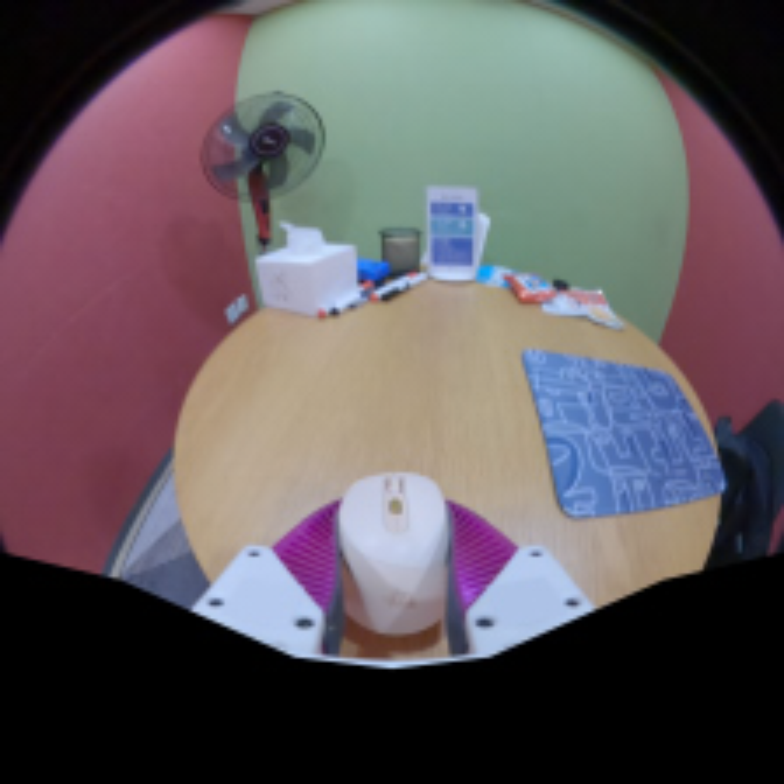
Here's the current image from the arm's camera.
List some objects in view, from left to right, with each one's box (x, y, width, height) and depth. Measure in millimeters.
white wall socket: [224, 294, 24, 32]; 1429 mm
white tissue box: [256, 245, 101, 70]; 456 mm
dark mesh pen holder: [378, 228, 42, 48]; 573 mm
red snack packet: [504, 273, 52, 31]; 525 mm
blue mouse pad: [522, 350, 202, 168]; 259 mm

